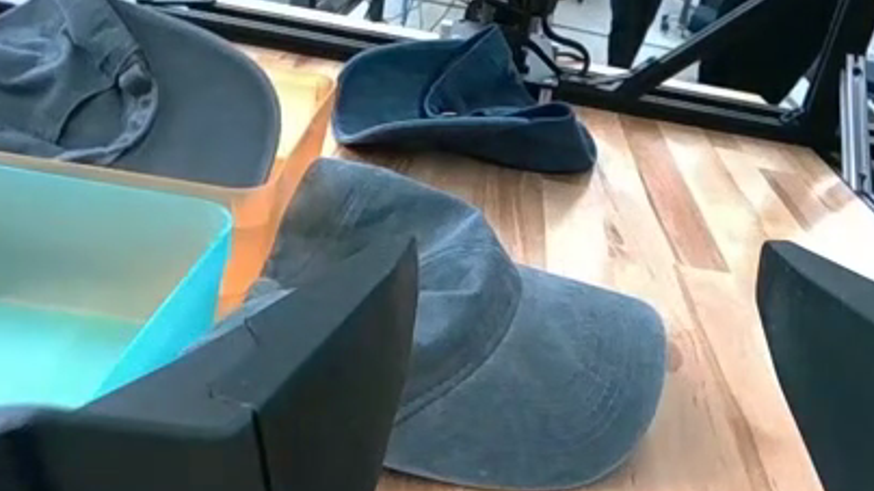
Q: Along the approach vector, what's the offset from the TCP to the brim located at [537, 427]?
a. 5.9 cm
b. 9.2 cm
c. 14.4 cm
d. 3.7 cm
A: c
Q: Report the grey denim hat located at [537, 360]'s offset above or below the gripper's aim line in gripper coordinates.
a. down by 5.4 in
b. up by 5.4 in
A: a
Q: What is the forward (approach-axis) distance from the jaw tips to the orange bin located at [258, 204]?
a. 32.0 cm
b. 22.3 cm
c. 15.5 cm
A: b
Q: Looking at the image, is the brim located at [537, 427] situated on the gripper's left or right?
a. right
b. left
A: b
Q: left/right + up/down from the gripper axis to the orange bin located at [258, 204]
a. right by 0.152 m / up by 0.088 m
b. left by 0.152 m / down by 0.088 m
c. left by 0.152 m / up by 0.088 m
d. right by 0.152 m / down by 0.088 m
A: b
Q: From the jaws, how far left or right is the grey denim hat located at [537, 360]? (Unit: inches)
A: left by 0.5 in
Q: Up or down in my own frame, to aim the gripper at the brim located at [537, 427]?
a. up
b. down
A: b
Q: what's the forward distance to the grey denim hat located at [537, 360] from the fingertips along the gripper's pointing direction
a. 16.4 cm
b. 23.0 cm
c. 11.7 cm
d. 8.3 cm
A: a
